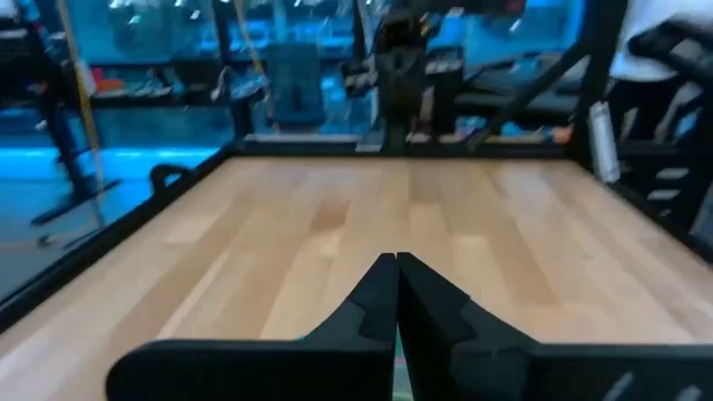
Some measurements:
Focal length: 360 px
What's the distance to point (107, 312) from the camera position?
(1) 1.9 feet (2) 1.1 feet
2

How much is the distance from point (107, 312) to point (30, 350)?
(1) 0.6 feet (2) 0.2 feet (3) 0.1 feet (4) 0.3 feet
2

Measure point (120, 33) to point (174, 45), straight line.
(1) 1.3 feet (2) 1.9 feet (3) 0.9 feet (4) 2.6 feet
1

